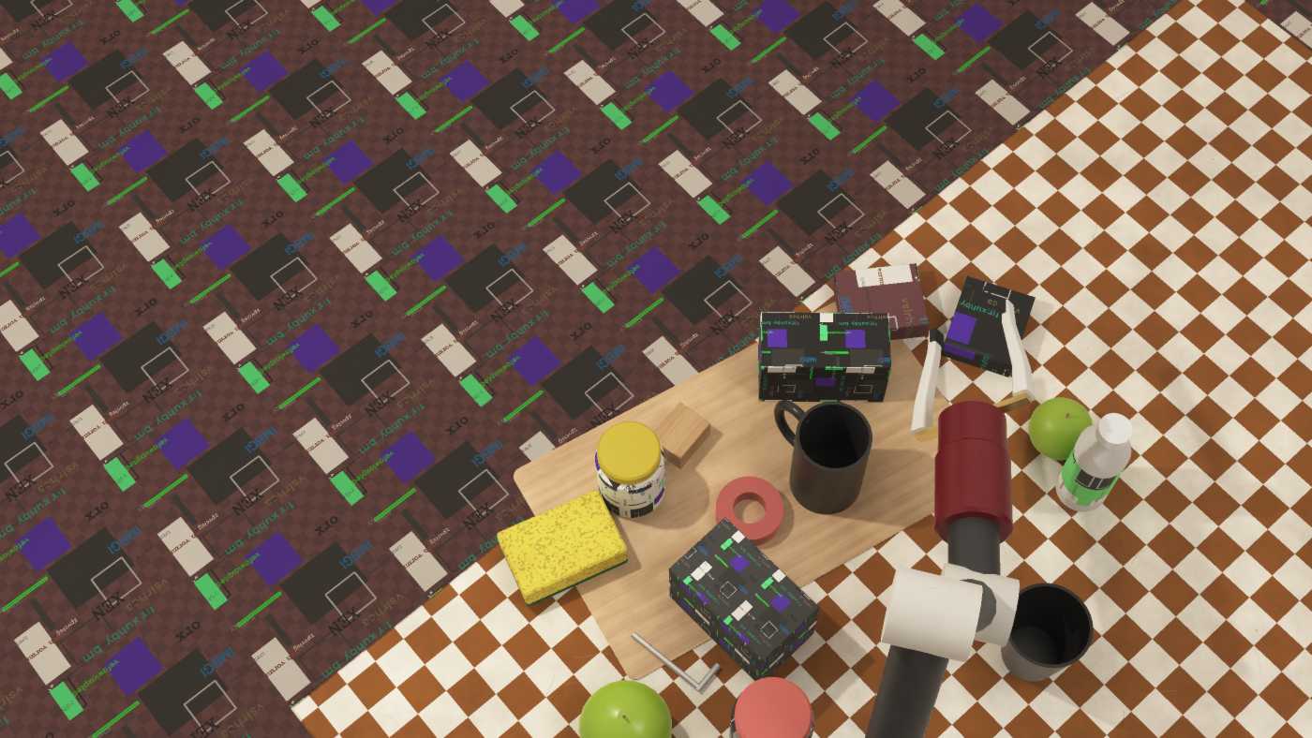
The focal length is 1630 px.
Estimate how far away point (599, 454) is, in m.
1.487
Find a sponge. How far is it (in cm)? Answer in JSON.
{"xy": [562, 547], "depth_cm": 151.3}
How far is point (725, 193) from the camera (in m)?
2.741
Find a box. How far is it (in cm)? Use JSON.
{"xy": [984, 326], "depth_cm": 161.8}
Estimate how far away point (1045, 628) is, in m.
1.499
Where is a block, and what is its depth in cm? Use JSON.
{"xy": [682, 435], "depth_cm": 157.0}
